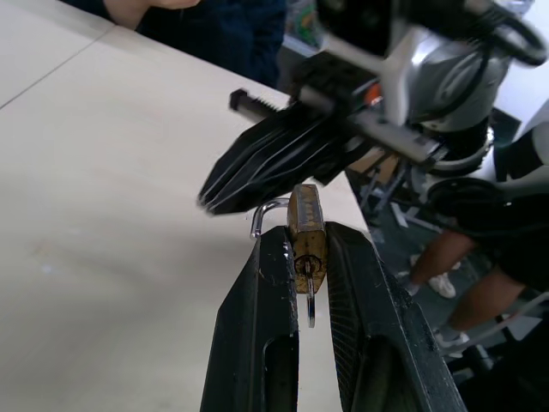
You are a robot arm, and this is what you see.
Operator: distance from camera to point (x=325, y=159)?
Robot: 15.9 centimetres from the camera.
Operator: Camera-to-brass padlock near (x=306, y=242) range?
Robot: Approximately 9.4 centimetres.
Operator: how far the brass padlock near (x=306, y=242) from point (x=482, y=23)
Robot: Approximately 10.4 centimetres.
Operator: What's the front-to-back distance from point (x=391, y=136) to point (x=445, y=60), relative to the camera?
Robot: Point (x=445, y=60) is 5.8 centimetres farther back.
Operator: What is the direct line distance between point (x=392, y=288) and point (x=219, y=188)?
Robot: Roughly 7.7 centimetres.
